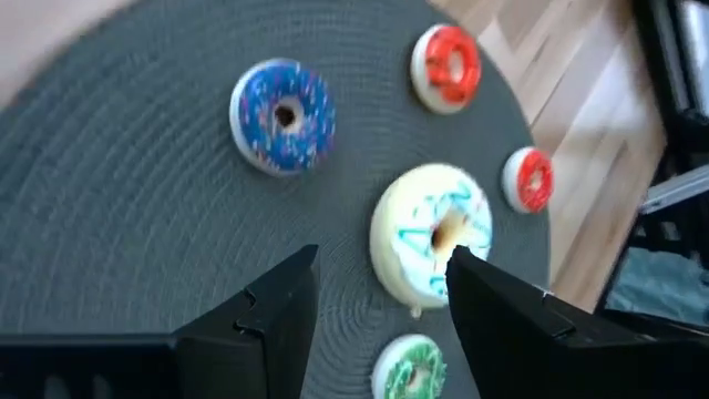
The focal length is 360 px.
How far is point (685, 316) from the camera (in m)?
1.445
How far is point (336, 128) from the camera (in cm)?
19.2
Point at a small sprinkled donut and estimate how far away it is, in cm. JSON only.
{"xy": [527, 173], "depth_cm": 26.9}
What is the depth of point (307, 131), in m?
0.164
